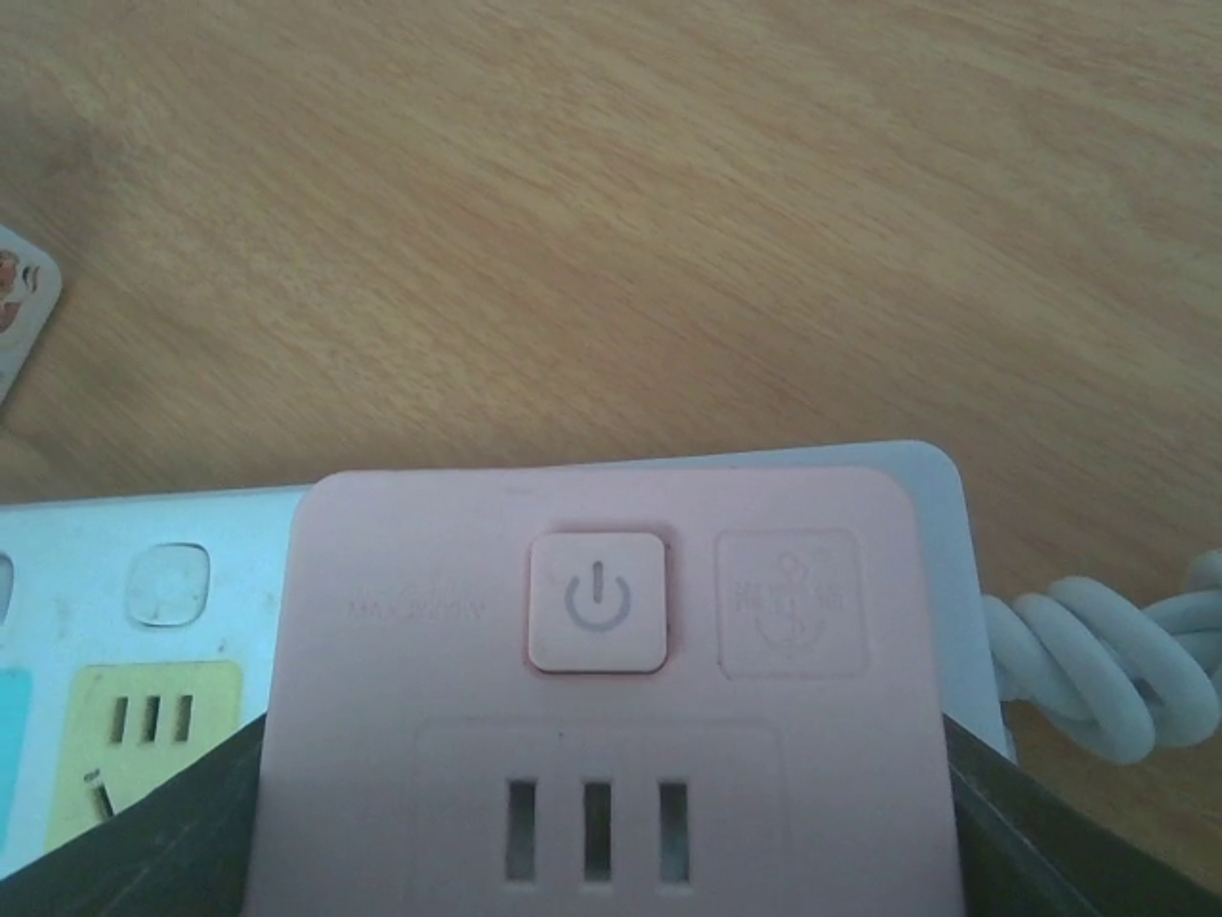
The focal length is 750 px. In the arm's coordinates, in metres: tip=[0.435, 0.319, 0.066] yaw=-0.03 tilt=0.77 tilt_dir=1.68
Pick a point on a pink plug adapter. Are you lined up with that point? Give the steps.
Pink plug adapter: at (569, 692)
Where the gripper would land, going straight down: (610, 719)
Gap right in the image ≈ 0.002 m
Gap up in the image ≈ 0.003 m
Image right, in the arm's axes = (cos(yaw), sin(yaw)) = (cos(-0.03), sin(-0.03)) = (1.000, -0.030)
Image up, in the arm's axes = (-sin(yaw), cos(yaw)) = (0.030, 1.000)
Move = gap right * image right + gap up * image up = 0.002 * (1.000, -0.030) + 0.003 * (0.030, 1.000) = (0.002, 0.003) m
Goal = tip + move = (0.435, 0.319) + (0.002, 0.003) = (0.437, 0.322) m
Distance to move = sqrt(0.002^2 + 0.003^2) = 0.004 m
Lined up (within 0.02 m)? 0.004 < 0.02, so yes
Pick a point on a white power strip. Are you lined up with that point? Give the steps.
White power strip: at (73, 619)
Where the gripper would land, going straight down: (610, 719)
Gap right in the image ≈ -0.105 m
Gap up in the image ≈ 0.016 m
Image right, in the arm's axes = (cos(yaw), sin(yaw)) = (cos(-0.03), sin(-0.03)) = (1.000, -0.030)
Image up, in the arm's axes = (-sin(yaw), cos(yaw)) = (0.030, 1.000)
Move = gap right * image right + gap up * image up = -0.105 * (1.000, -0.030) + 0.016 * (0.030, 1.000) = (-0.105, 0.019) m
Goal = tip + move = (0.435, 0.319) + (-0.105, 0.019) = (0.330, 0.338) m
Distance to move = sqrt((-0.105)^2 + 0.019^2) = 0.107 m
Lined up (within 0.02 m)? 0.107 >= 0.02, so no
